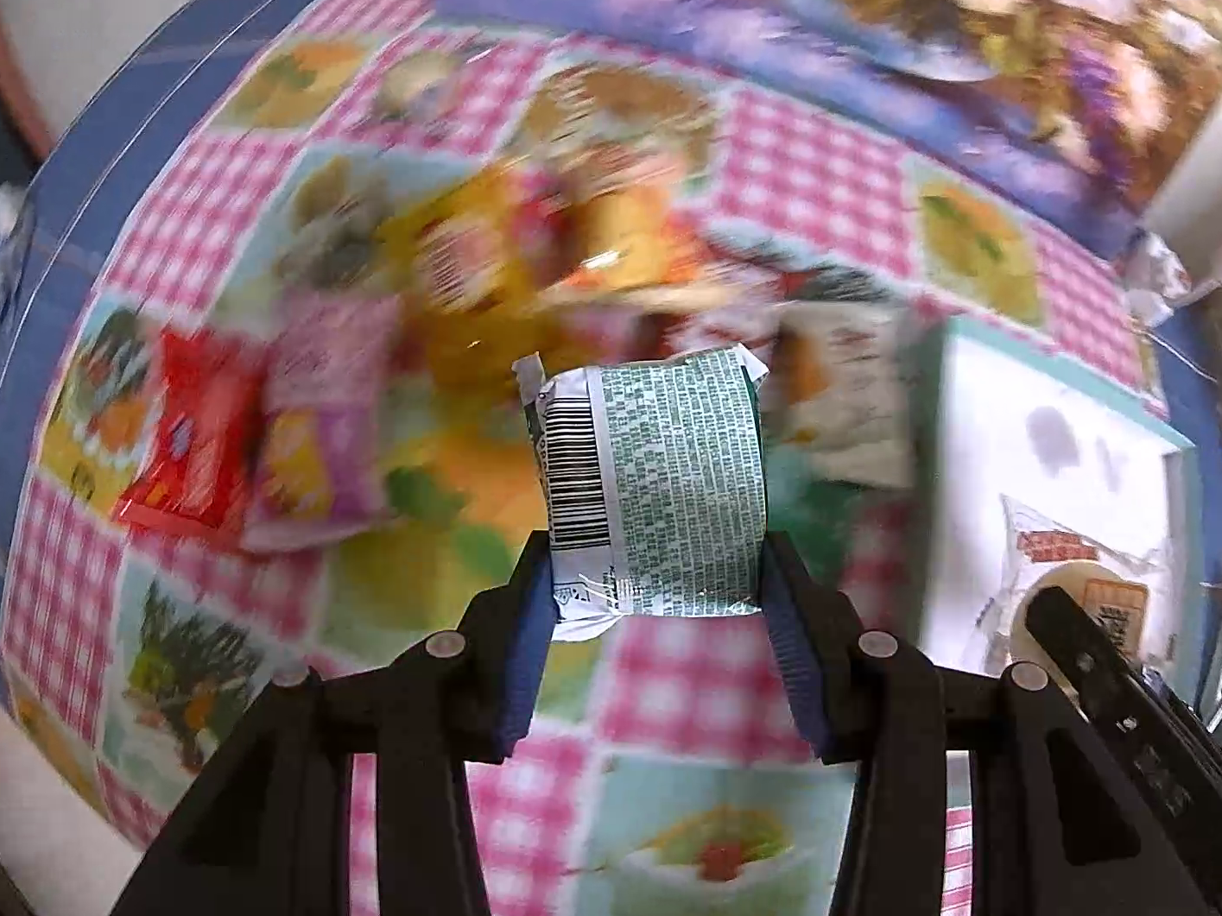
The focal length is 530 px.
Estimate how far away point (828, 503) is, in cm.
21.6
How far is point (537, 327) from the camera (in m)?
0.19
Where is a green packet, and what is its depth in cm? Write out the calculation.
Position in the image: (649, 453)
Endpoints: (639, 363), (678, 615)
Size in pixels = sqrt((678 - 639)**2 + (615 - 363)**2) = 255 px
True size ~ 5.7 cm
Depth = focal length * true size / size in pixels = 530 * 5.7 / 255 = 11.8 cm
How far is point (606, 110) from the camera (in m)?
0.28
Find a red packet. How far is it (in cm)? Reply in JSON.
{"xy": [218, 418], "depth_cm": 15.3}
